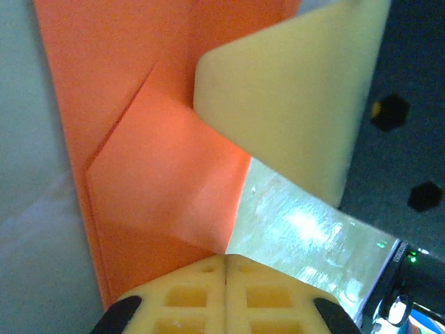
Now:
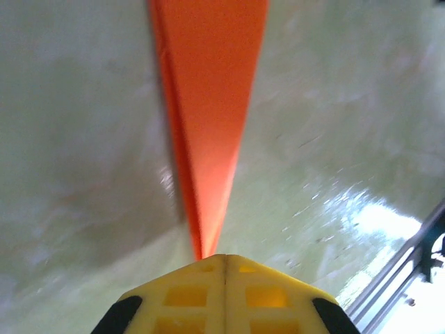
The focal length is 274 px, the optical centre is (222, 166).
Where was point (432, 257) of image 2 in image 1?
[373, 322]
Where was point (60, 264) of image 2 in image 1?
out of view
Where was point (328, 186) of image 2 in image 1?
hidden
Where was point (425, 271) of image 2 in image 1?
[365, 333]
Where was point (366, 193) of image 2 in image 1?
hidden
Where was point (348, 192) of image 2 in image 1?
hidden
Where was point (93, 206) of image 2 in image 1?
out of view
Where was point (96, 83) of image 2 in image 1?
out of view
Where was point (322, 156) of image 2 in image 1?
hidden
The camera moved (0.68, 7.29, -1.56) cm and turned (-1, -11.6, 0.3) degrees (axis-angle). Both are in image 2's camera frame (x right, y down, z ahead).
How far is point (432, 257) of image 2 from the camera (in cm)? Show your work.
In image 1: (373, 322)
Lens distortion: small
Corrected for the turn = (373, 322) rotated by (1, 11.6, -0.3) degrees = (454, 337)
Shift in y = 337 − 257 = 80 px
Pixels from centre = 337 − 166 = 171 px
Depth = (focal length × move down − pixels from centre × move ahead) / shift = (274 × 7.29 − 171 × (-1.56)) / 80 = (1997.46 − (-266.76)) / 80 = 2264.22 / 80 = 28.3 cm
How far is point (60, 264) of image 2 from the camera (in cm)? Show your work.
In image 1: out of view, so can't triangulate
Depth ≈ 8.9 cm
